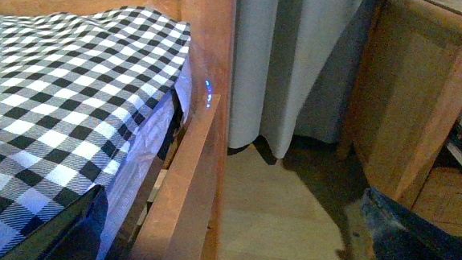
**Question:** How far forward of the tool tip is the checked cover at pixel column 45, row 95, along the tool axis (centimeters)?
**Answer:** Approximately 12.1 cm.

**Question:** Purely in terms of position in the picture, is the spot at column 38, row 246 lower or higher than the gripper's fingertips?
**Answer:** Lower.

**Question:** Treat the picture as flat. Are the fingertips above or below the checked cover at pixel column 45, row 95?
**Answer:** Below.

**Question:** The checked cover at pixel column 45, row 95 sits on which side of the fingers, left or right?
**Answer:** Left.

